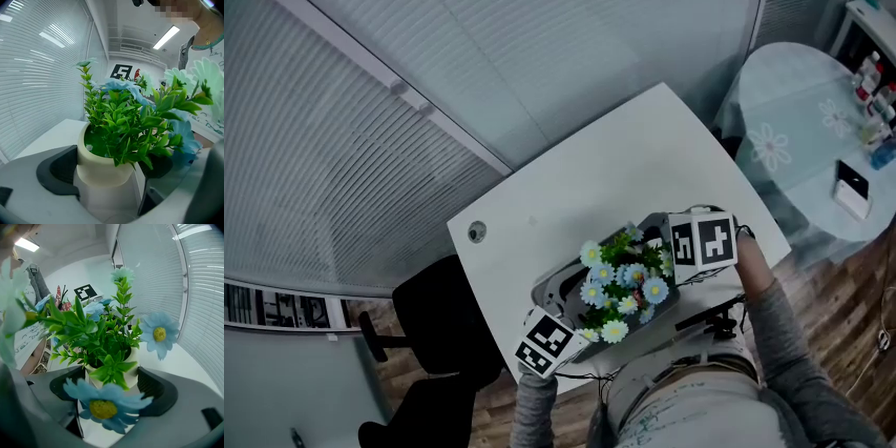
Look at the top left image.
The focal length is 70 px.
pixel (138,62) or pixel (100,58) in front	Pixel (100,58).
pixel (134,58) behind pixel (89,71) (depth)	149 cm.
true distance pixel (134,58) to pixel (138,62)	34 cm.
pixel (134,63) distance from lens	276 cm.
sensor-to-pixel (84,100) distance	107 cm.
